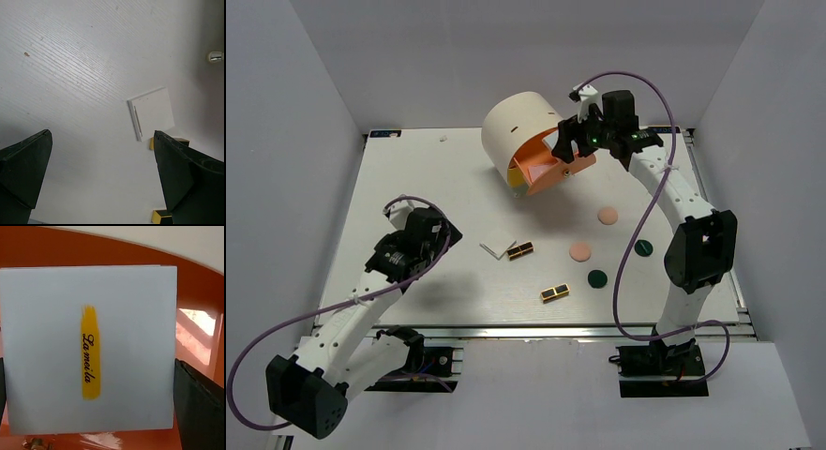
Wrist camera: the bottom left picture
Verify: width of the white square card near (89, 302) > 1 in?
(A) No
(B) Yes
B
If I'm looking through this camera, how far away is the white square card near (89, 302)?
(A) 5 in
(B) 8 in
A
